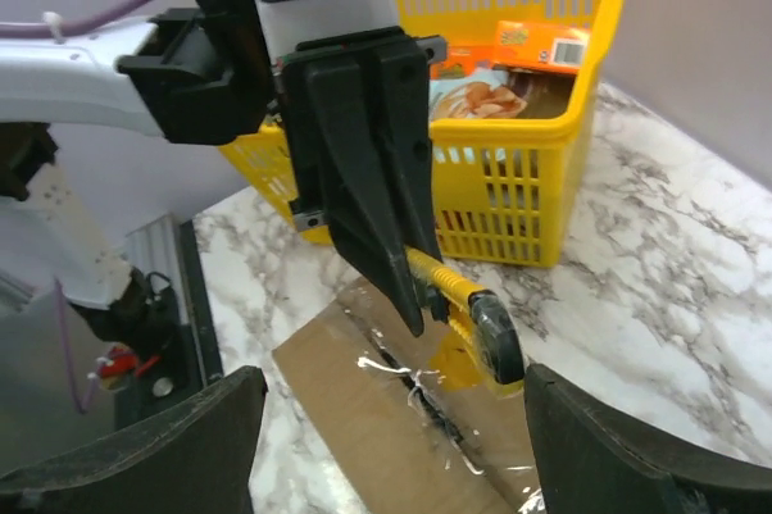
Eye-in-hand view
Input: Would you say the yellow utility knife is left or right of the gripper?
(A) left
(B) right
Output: B
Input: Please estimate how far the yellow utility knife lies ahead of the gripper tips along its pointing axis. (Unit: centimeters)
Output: 1.2 centimeters.
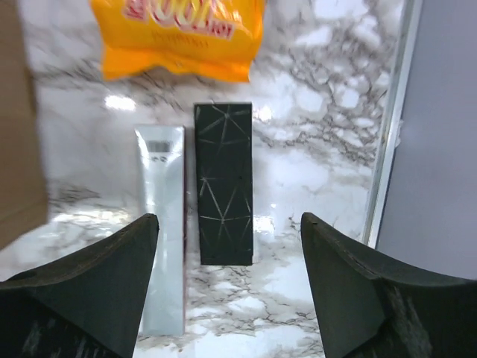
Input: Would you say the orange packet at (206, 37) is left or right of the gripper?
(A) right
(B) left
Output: B
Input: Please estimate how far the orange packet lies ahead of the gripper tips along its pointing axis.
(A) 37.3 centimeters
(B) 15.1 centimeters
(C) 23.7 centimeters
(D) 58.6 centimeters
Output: B
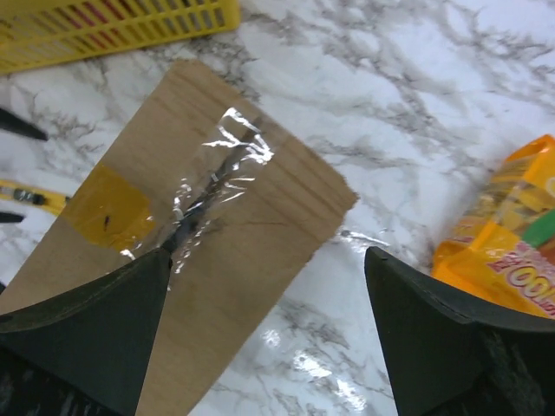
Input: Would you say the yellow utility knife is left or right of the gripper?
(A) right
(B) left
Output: B
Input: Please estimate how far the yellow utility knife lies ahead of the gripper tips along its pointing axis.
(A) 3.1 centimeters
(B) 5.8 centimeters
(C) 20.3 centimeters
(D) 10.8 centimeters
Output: C
